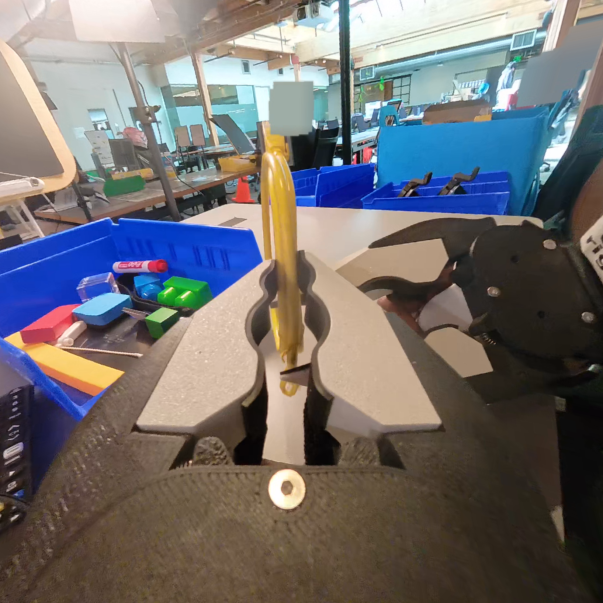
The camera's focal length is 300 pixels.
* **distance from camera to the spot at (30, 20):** 296 centimetres
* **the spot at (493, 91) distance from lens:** 412 centimetres
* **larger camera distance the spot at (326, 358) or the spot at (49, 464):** The spot at (49, 464)
